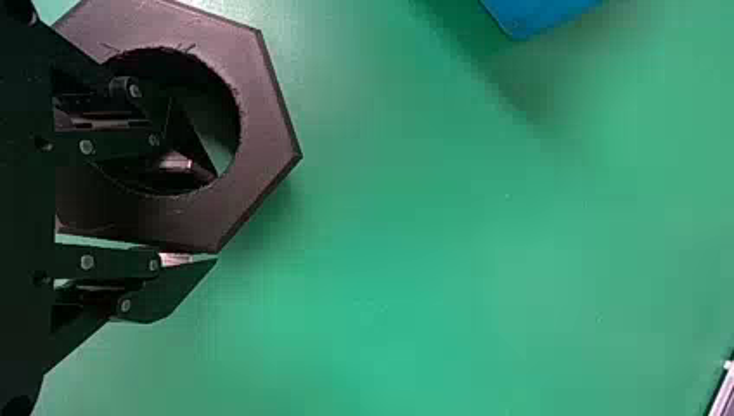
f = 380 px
| pixel column 336, row 195 z-depth | 41.1 centimeters |
| pixel column 393, row 155 depth from viewpoint | 42.3 centimeters |
| viewer distance to pixel column 371, row 129 | 41.6 centimeters |
| lens-to-pixel column 350, row 120 distance | 41.1 centimeters |
| farther target (pixel column 440, row 325, pixel column 163, row 359) | pixel column 440, row 325 |
| distance between pixel column 336, row 195 and pixel column 350, row 120 | 8.3 centimeters |
